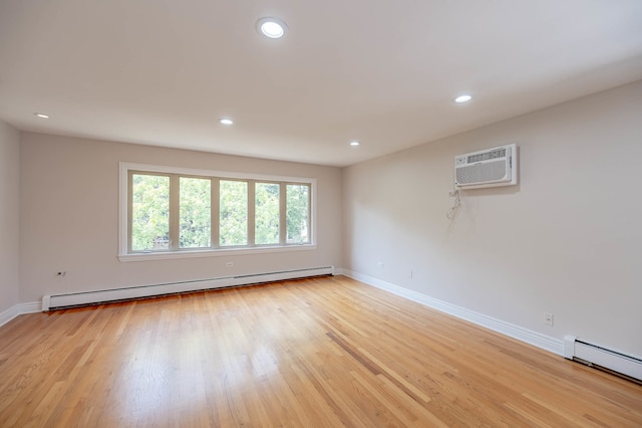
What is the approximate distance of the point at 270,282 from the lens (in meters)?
5.16

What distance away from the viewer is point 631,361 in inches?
84.8

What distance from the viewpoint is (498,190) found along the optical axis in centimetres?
311

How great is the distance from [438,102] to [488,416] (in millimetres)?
2560

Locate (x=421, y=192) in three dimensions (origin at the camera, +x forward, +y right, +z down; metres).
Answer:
(4.09, 1.56, -0.33)

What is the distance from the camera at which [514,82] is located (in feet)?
7.25

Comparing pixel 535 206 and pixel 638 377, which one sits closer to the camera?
pixel 638 377

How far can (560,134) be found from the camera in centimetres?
262

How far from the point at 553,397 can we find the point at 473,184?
2157mm

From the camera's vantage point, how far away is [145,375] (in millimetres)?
2188

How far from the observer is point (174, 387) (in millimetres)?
2033

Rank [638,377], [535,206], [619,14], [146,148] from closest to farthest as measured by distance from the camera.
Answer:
[619,14] < [638,377] < [535,206] < [146,148]

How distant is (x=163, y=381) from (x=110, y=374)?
49cm

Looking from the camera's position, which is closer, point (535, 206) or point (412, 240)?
point (535, 206)

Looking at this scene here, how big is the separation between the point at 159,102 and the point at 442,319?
4074 millimetres

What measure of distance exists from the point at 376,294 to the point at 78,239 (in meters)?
4.56

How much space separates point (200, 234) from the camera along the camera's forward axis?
468 cm

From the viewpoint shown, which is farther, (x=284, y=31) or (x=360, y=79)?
(x=360, y=79)

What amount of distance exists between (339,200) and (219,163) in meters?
2.63

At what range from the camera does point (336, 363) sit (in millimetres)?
2375

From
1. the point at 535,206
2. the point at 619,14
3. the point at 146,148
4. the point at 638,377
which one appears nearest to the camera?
the point at 619,14

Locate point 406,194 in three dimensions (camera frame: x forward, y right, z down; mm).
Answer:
(4367, 1413, -322)

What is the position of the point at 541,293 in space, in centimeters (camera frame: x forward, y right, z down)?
(274, 227, 82)
